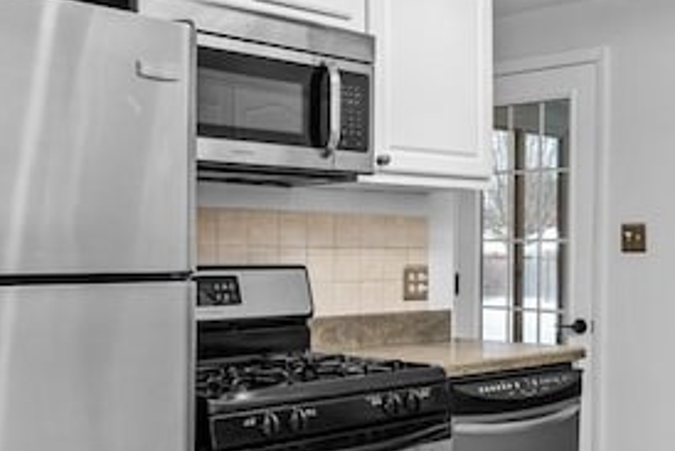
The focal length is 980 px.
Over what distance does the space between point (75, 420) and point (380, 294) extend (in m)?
1.69

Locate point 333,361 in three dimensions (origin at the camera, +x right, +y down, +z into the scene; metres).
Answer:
(-0.01, 0.37, 2.68)

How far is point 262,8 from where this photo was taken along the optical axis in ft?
8.73

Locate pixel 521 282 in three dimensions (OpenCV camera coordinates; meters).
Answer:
(0.85, 0.26, 4.45)

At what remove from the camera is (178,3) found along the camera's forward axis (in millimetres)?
2414

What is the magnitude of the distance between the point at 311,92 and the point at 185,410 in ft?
3.37

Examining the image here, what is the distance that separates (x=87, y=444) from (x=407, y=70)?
161 cm

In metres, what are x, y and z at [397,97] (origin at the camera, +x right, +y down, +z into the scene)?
(0.19, -0.39, 2.98)

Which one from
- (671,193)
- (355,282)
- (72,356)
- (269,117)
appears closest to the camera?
(72,356)

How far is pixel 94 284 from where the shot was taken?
187cm

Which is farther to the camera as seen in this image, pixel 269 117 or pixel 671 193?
pixel 671 193

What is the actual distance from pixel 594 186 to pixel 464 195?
2.09ft

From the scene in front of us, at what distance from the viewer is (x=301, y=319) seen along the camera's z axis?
297cm

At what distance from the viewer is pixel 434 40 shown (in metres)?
3.08

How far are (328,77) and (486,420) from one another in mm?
1052

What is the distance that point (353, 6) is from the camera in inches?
113

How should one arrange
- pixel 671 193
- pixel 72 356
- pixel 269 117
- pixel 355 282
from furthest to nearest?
pixel 671 193 > pixel 355 282 > pixel 269 117 > pixel 72 356

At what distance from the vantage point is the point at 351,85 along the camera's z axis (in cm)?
277

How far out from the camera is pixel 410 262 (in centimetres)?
350

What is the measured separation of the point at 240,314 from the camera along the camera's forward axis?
282cm

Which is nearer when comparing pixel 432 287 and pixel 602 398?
pixel 432 287

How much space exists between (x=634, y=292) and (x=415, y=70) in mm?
1673

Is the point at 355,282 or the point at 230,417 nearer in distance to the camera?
the point at 230,417
